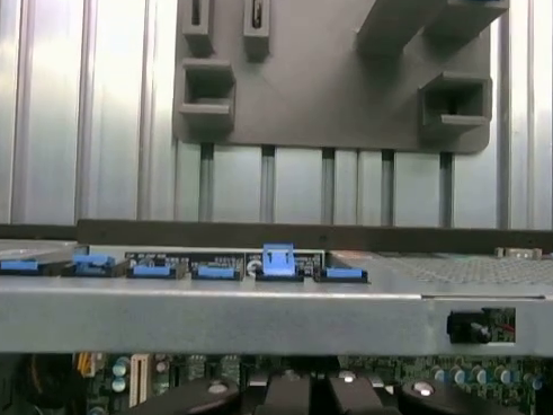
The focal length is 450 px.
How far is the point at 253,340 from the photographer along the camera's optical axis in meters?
0.12

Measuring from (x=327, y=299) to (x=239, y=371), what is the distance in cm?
16.8

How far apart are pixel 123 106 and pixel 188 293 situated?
20.6 cm

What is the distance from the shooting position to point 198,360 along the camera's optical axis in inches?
10.50

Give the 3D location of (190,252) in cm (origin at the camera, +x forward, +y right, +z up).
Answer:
(26.9, -5.1, -2.7)

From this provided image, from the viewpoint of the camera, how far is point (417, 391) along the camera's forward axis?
10.2 cm

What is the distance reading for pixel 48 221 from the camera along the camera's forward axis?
0.938 ft

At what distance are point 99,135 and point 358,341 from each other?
232mm

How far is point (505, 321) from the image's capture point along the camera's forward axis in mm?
122

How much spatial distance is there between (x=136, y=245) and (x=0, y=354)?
0.315 ft

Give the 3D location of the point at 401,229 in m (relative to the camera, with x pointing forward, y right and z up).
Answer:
(0.275, 0.078, -0.014)

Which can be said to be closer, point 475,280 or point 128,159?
point 475,280

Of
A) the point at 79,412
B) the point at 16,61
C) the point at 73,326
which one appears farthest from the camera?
the point at 16,61

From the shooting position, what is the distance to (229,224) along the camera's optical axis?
10.76 inches

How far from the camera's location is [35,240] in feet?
0.92

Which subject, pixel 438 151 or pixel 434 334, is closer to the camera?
pixel 434 334

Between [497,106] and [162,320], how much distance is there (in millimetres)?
273

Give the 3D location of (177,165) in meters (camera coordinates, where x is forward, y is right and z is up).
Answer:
(0.290, -0.064, 0.028)

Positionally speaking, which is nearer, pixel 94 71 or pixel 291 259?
pixel 291 259

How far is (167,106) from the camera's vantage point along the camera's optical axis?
291 mm

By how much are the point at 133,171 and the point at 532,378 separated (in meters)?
0.28

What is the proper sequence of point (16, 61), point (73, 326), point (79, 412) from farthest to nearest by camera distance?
point (16, 61), point (79, 412), point (73, 326)

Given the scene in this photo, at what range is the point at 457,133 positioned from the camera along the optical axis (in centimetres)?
27.6
